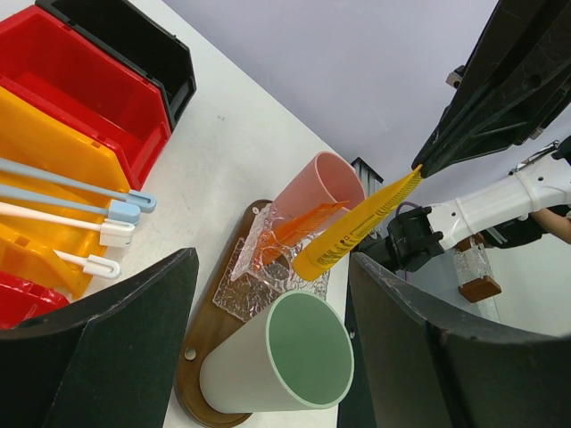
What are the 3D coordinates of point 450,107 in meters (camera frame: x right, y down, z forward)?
(0.109, -0.073, 0.229)

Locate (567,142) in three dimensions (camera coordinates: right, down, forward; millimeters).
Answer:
(386, -103, 471)

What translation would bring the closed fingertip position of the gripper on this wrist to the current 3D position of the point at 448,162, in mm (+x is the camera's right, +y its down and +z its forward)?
(119, -55, 92)

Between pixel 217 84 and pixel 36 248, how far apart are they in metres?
0.475

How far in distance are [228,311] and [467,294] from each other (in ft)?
2.341

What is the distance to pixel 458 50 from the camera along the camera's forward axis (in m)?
0.664

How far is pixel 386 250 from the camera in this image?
60.7 cm

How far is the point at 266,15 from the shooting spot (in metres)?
0.681

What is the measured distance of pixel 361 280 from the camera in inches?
4.92

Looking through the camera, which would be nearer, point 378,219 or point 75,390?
point 75,390

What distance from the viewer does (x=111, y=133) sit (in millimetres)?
429

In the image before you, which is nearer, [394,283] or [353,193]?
[394,283]

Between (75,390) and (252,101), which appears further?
(252,101)

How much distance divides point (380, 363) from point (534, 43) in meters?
0.217

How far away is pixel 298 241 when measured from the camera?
37.9cm

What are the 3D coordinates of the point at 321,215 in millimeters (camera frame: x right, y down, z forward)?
(38, -3, 351)

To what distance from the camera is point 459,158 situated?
0.247 metres

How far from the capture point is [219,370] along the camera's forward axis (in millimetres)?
295

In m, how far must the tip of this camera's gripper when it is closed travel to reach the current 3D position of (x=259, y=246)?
0.203

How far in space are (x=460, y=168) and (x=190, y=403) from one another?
0.771 m

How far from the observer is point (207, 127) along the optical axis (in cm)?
55.7

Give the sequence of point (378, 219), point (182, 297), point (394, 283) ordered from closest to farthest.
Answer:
point (394, 283)
point (182, 297)
point (378, 219)

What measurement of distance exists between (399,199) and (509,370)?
221 millimetres

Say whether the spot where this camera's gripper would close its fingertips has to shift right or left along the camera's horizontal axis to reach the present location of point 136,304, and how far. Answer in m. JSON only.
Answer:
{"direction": "left", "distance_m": 0.033}

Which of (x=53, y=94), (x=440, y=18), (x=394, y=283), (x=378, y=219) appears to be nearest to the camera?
(x=394, y=283)

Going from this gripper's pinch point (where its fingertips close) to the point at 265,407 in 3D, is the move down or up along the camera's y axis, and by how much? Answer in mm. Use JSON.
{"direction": "down", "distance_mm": 127}

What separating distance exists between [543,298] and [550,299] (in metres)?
0.034
